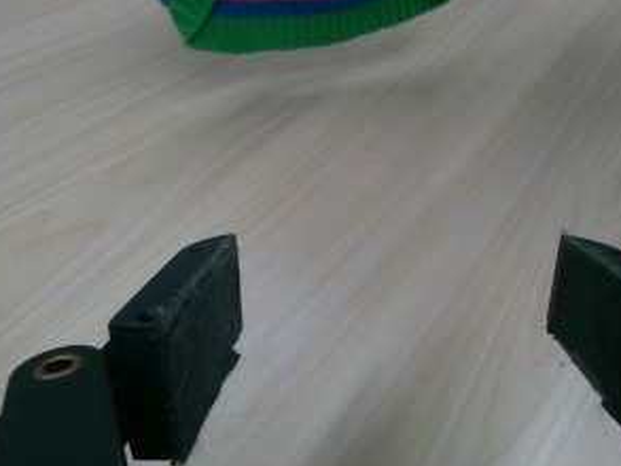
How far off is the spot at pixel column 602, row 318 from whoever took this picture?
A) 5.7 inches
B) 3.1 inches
B
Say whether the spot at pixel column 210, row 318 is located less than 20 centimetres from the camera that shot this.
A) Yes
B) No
A
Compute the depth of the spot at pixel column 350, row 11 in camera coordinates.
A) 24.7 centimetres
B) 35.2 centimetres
A
